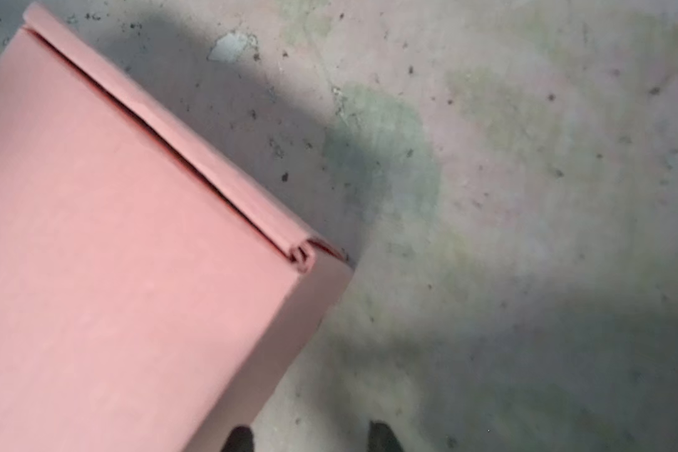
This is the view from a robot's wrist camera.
Where does the finished pink box at <87, 298> sit relative to the end effector, in its frame, along all three axes?
A. left by 1.9 inches, up by 1.1 inches and forward by 0.6 inches B. left by 1.9 inches, down by 1.1 inches and forward by 0.6 inches C. right by 1.9 inches, up by 1.1 inches and forward by 0.6 inches D. right by 1.9 inches, down by 1.1 inches and forward by 0.6 inches
-> A
